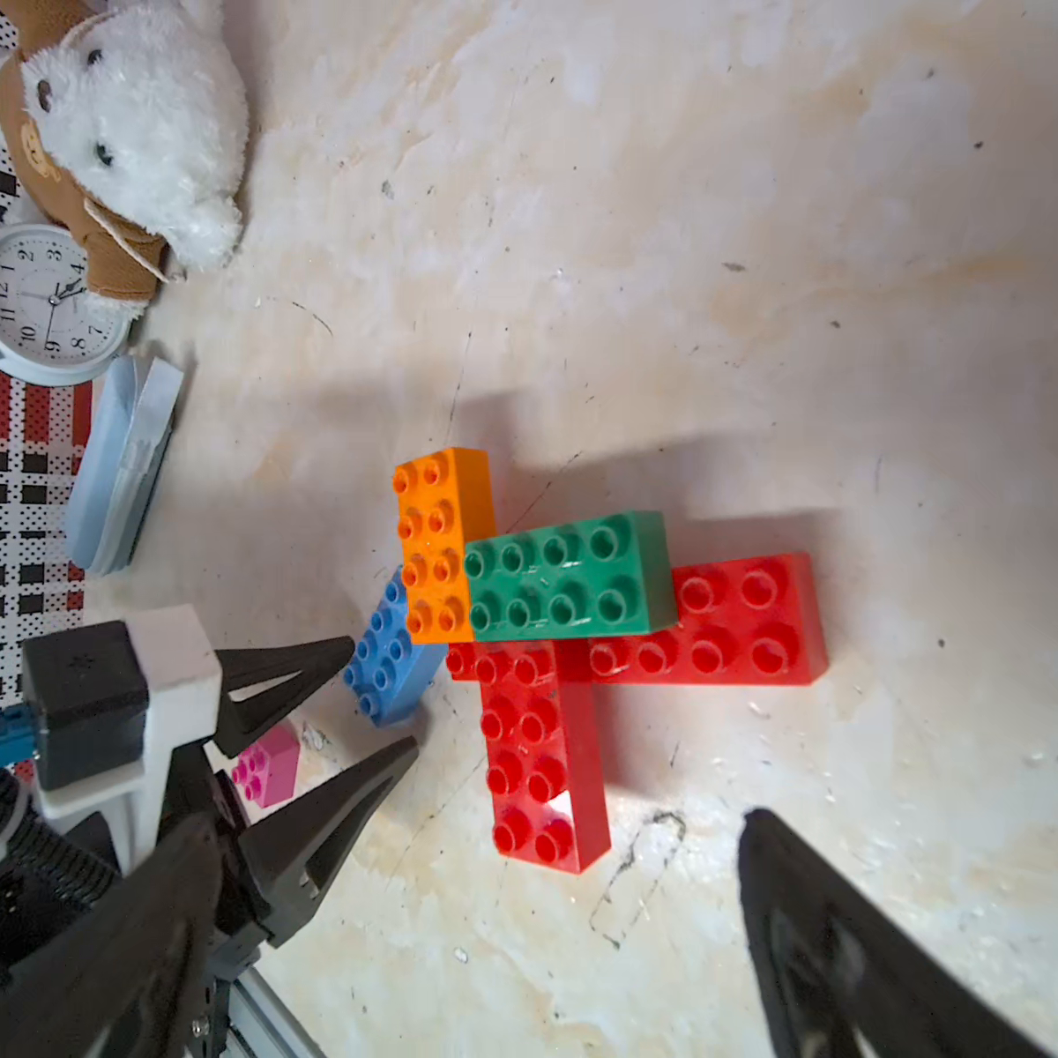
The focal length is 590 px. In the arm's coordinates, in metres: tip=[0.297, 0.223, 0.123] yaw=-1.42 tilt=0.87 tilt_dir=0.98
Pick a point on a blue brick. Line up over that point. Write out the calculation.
Blue brick: at (392, 670)
Where the gripper would land: (718, 721)
Gap right in the picture ≈ -0.128 m
Gap up in the picture ≈ 0.003 m
Picture right, in the arm's axes = (cos(yaw), sin(yaw)) = (cos(-1.42), sin(-1.42)) = (0.150, -0.989)
Picture up, in the arm's axes = (-sin(yaw), cos(yaw)) = (0.989, 0.150)
Move = gap right · picture right + gap up · picture up = -0.128 · (0.150, -0.989) + 0.003 · (0.989, 0.150) = (-0.016, 0.127) m
Target = tip + move = (0.297, 0.223) + (-0.016, 0.127) = (0.281, 0.350) m
Distance to move = √((-0.016)² + 0.127²) = 0.128 m
Lined up already (within 0.02 m)? 0.128 ≥ 0.02, so no
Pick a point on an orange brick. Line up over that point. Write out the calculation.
Orange brick: at (439, 487)
Where the gripper would land: (718, 721)
Gap right in the picture ≈ -0.078 m
Gap up in the picture ≈ 0.070 m
Picture right, in the arm's axes = (cos(yaw), sin(yaw)) = (cos(-1.42), sin(-1.42)) = (0.150, -0.989)
Picture up, in the arm's axes = (-sin(yaw), cos(yaw)) = (0.989, 0.150)
Move = gap right · picture right + gap up · picture up = -0.078 · (0.150, -0.989) + 0.070 · (0.989, 0.150) = (0.058, 0.088) m
Target = tip + move = (0.297, 0.223) + (0.058, 0.088) = (0.355, 0.311) m
Distance to move = √(0.058² + 0.088²) = 0.105 m
Lined up already (within 0.02 m)? 0.105 ≥ 0.02, so no
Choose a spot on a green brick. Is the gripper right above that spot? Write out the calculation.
Green brick: at (580, 578)
Where the gripper would land: (718, 721)
Gap right in the picture ≈ -0.024 m
Gap up in the picture ≈ 0.041 m
Picture right, in the arm's axes = (cos(yaw), sin(yaw)) = (cos(-1.42), sin(-1.42)) = (0.150, -0.989)
Picture up, in the arm's axes = (-sin(yaw), cos(yaw)) = (0.989, 0.150)
Move = gap right · picture right + gap up · picture up = -0.024 · (0.150, -0.989) + 0.041 · (0.989, 0.150) = (0.037, 0.030) m
Target = tip + move = (0.297, 0.223) + (0.037, 0.030) = (0.334, 0.253) m
Distance to move = √(0.037² + 0.030²) = 0.048 m
Lined up (within 0.02 m)? 0.048 ≥ 0.02, so no
